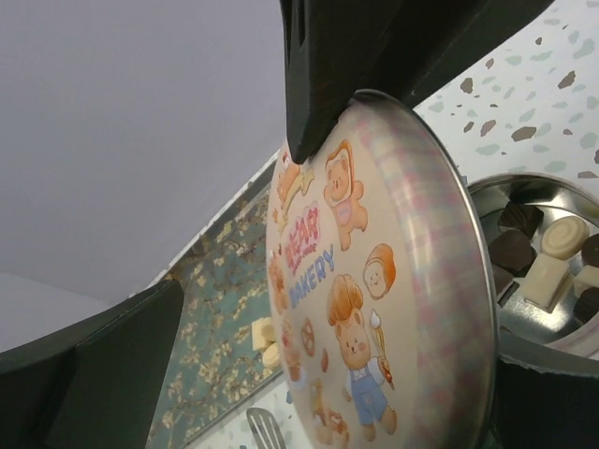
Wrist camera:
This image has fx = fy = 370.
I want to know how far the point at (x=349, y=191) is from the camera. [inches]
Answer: 3.8in.
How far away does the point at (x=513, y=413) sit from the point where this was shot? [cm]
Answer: 6.5cm.
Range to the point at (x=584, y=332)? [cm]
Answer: 21.1cm.
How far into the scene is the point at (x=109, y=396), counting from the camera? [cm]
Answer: 9.3cm.
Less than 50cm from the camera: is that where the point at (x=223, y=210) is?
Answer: Nope.
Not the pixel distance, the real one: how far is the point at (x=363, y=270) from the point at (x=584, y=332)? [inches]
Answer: 7.8in.
